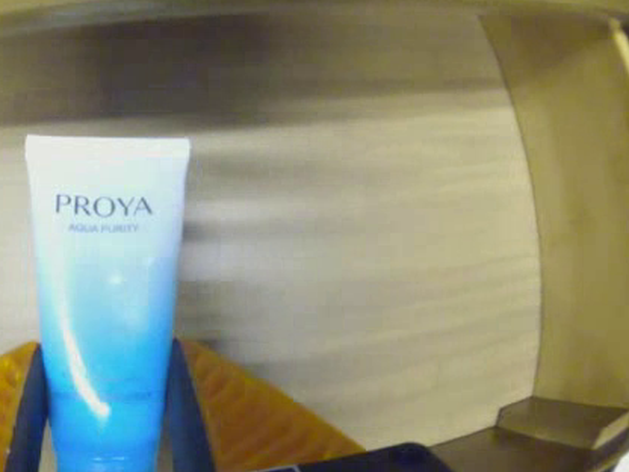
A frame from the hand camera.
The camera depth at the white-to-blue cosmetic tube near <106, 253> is 108 mm.
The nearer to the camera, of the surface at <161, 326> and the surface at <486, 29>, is the surface at <161, 326>.
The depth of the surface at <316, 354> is 221 mm.
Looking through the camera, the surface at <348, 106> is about 235 mm away.
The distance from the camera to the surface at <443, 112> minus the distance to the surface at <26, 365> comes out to 142 mm.
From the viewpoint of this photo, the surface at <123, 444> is 114 mm away.
